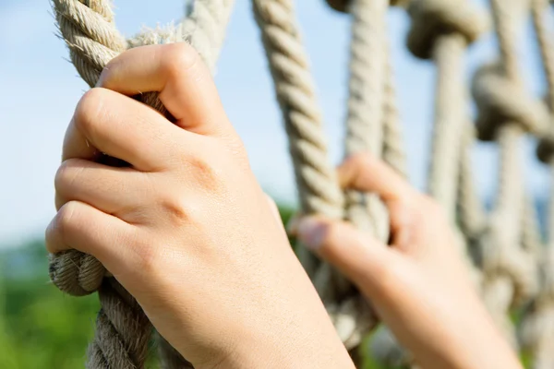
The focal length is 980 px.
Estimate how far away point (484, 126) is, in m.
1.17
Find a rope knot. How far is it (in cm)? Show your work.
Position in the image: (509, 262)
Opposite edges: (487, 230), (532, 297)
Span in pixels = √((532 − 487)² + (297 − 230)²) = 81 px
Actual span ≈ 8.5 cm
Depth = focal length × actual span ÷ span in pixels = 980 × 8.5 ÷ 81 = 102.8 cm
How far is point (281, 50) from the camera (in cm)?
73.6
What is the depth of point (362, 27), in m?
0.83
